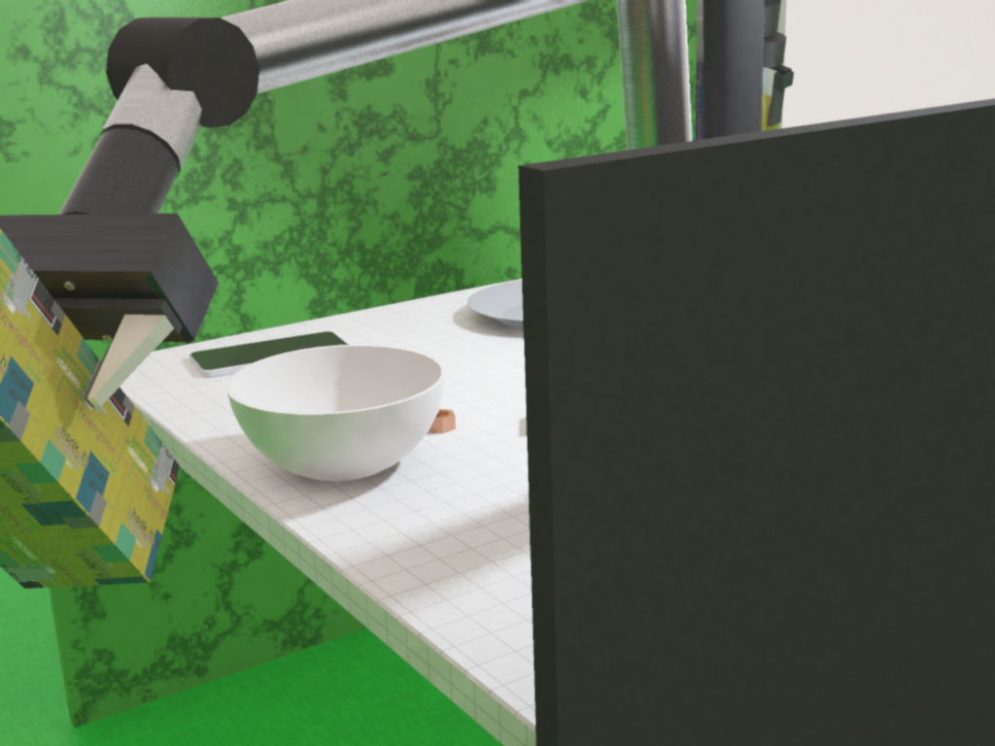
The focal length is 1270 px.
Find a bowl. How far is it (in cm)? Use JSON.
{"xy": [338, 389], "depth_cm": 110.7}
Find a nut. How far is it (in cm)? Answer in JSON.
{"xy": [443, 422], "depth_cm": 110.1}
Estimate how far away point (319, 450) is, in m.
0.96
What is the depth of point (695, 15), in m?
2.08
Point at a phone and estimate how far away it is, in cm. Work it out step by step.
Location: (255, 352)
Edge pixels: (194, 365), (345, 342)
Size in the image = √((345 - 194)² + (365 - 342)²) = 153 px
Physical size ≈ 16.1 cm
Distance = focal length · physical size / size in the image = 1270 · 16.1 / 153 = 133.6 cm
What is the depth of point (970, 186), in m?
0.71
